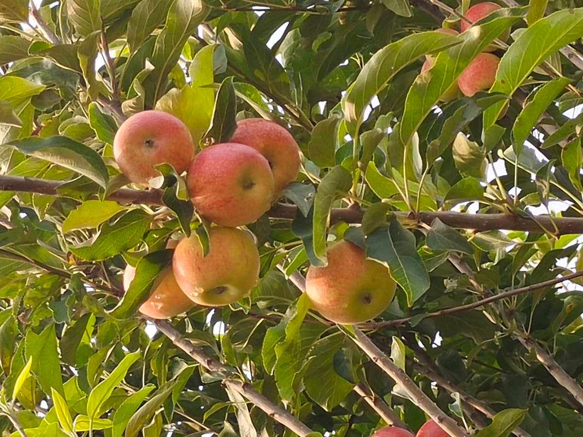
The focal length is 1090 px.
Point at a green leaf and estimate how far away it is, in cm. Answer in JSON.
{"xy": [452, 68], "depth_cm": 82.8}
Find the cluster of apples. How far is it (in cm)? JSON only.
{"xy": [214, 198], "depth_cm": 82.7}
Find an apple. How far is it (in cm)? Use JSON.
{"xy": [350, 285], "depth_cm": 89.8}
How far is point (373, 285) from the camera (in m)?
0.909
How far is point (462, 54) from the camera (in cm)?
82.2
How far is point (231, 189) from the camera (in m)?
0.820
